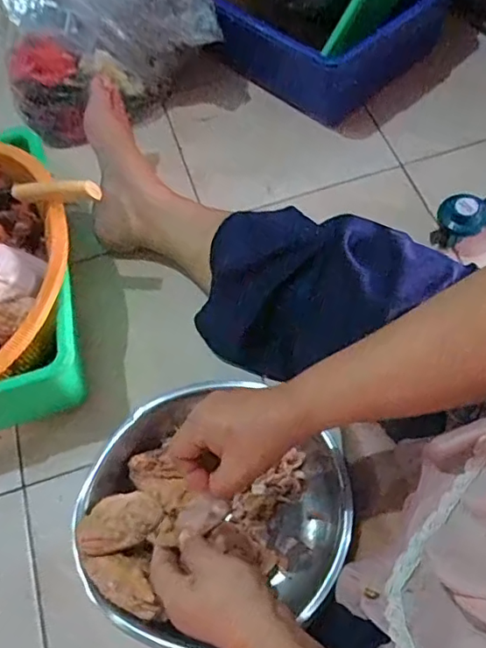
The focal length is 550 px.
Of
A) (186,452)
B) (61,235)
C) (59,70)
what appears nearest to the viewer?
(186,452)

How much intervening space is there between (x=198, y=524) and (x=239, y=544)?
0.324 ft

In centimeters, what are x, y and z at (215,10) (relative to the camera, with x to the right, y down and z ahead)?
(-3.5, -44.1, 84.9)

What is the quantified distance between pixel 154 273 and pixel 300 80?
1.240ft

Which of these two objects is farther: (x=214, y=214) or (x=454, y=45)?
(x=454, y=45)

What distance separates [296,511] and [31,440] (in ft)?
1.061

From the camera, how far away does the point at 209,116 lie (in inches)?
36.78

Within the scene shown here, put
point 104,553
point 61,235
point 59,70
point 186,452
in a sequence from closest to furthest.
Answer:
point 186,452
point 104,553
point 61,235
point 59,70

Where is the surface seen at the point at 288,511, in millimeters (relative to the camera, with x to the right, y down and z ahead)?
(49, 204, 571)

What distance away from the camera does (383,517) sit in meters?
0.507

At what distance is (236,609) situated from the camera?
370 millimetres

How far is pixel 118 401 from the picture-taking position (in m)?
0.686

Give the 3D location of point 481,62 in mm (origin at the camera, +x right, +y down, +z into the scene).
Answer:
(379, -408, 900)

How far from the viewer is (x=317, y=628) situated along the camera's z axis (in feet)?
1.499

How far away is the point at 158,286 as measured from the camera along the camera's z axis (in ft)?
2.468

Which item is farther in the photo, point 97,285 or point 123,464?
point 97,285

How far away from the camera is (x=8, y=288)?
620 millimetres

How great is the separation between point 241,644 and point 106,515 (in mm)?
198

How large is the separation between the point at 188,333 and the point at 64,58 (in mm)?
424

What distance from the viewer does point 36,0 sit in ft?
2.742

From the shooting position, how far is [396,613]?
1.199ft

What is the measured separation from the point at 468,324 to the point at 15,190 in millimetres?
512

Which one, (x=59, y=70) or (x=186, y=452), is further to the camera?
(x=59, y=70)
